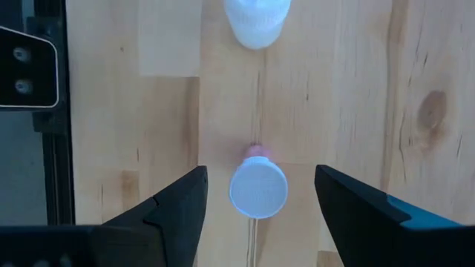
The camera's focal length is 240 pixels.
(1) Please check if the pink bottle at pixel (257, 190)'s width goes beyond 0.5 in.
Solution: yes
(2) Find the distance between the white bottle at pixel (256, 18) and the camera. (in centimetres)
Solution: 10.5 cm
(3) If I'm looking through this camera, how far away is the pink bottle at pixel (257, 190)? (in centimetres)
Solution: 10.6 cm
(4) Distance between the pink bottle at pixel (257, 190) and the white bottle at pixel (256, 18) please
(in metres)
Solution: 0.075 m
